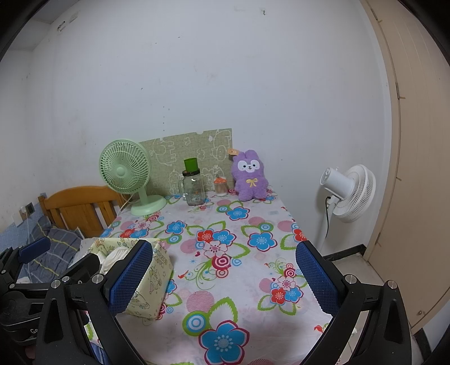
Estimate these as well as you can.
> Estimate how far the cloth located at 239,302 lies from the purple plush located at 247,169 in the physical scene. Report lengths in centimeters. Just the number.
50.7
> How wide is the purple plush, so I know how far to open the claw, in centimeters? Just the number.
11.8
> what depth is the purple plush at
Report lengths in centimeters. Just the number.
68.5
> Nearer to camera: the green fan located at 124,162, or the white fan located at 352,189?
green fan
